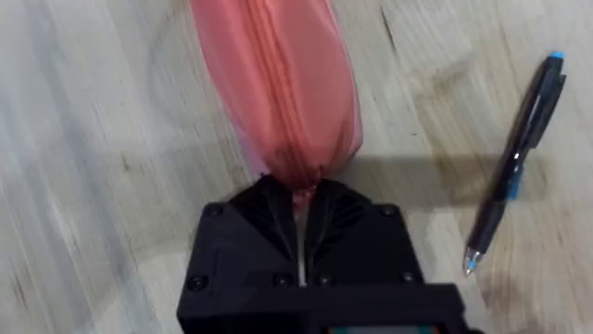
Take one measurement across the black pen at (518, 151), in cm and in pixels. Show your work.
Real span ≈ 14.9 cm
Endpoints: (466, 273), (561, 52)
Span in the image = √((561 − 466)² + (273 − 52)²) = 241 px
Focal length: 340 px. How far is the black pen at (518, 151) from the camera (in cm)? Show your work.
Distance from the camera = focal length × real span / span in the image = 340 × 14.9 / 241 = 21.0 cm
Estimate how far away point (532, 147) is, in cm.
21.0
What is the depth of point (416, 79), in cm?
22.2
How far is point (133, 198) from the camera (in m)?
0.255
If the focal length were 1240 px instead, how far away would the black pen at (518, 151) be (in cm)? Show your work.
Distance from the camera = focal length × real span / span in the image = 1240 × 14.9 / 241 = 76.7 cm
